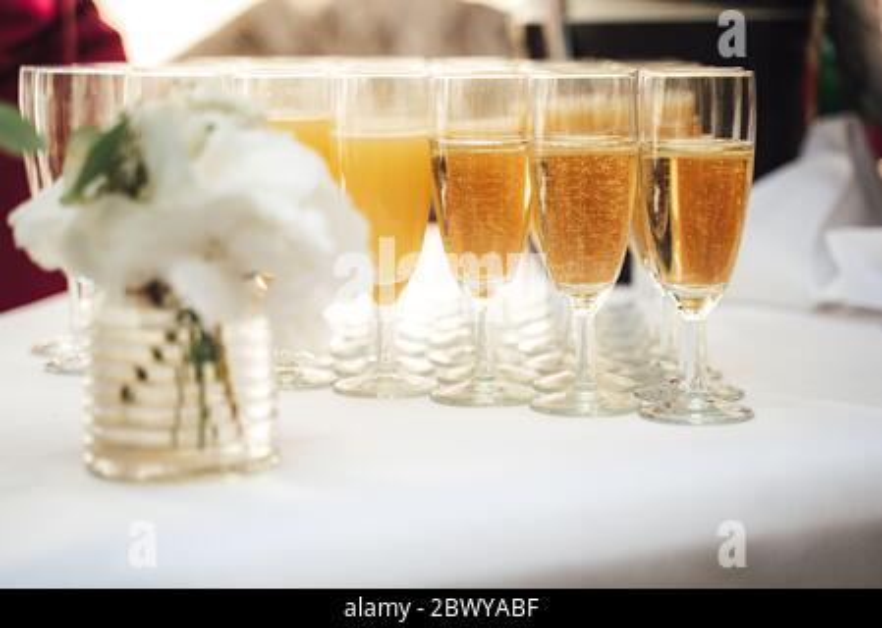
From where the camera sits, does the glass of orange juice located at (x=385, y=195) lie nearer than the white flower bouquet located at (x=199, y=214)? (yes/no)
No.
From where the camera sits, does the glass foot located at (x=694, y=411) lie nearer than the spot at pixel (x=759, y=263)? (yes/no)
Yes.
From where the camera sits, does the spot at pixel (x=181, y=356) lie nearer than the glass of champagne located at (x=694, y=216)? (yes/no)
Yes.
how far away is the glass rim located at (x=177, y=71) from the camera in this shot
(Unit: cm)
About 126.7 centimeters.
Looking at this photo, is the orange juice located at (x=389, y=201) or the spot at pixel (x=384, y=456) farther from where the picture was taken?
The orange juice located at (x=389, y=201).
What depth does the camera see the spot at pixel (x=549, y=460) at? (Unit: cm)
About 111.6 centimeters.
